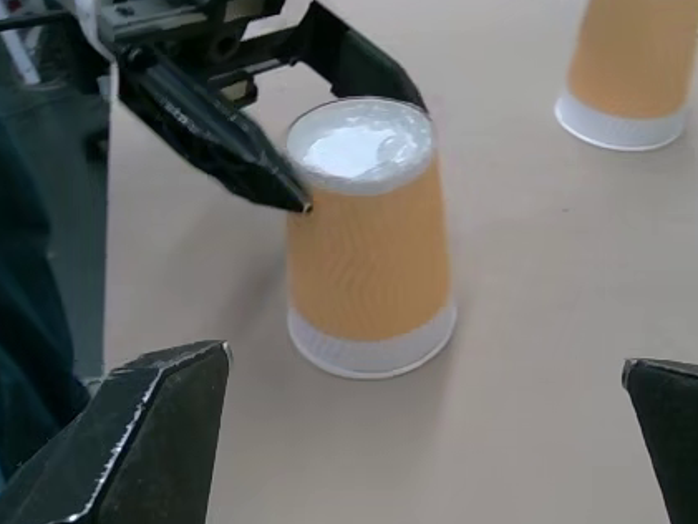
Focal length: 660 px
the cup at (x=372, y=309), width
Use centimetres. A rough figure will do.

It's about 6 cm across.

The cup at (x=372, y=309): how long in centimetres? A rough figure will do.

I make the cup at (x=372, y=309) about 11 cm.

Looking at this photo, what's the depth of the cup at (x=372, y=309) in centimetres? A rough figure will do.

Somewhere near 25 cm.

